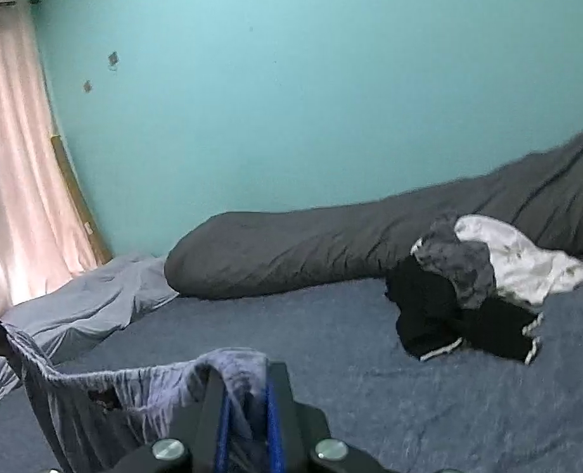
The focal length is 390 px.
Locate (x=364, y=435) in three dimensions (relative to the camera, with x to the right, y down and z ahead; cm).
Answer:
(11.0, 27.7, 49.6)

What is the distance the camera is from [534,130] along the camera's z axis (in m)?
0.99

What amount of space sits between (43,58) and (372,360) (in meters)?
2.54

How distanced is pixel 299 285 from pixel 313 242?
0.447 feet

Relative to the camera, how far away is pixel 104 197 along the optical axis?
1995mm

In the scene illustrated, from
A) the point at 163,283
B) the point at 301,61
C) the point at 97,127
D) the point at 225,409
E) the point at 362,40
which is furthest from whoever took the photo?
the point at 97,127

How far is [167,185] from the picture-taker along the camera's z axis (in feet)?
5.75

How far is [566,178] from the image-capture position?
79.6cm

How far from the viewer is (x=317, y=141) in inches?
53.54

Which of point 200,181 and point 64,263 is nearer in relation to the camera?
point 200,181

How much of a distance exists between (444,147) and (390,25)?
43.6 cm

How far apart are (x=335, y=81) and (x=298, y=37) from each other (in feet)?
0.72

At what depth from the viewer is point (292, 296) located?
44.72 inches

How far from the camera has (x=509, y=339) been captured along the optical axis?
568 mm

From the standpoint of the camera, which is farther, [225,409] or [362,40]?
[362,40]

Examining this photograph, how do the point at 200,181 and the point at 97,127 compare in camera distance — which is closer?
the point at 200,181

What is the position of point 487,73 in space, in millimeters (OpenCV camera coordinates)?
(611, -509, 1022)

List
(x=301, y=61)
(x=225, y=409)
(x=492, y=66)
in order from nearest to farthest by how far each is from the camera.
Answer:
(x=225, y=409) → (x=492, y=66) → (x=301, y=61)

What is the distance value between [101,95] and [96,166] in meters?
0.41

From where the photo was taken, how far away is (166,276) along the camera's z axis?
4.680ft

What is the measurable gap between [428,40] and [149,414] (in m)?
1.28

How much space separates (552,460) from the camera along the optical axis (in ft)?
1.06

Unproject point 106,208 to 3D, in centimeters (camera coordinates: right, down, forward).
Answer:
(-102.9, -17.4, 201.4)
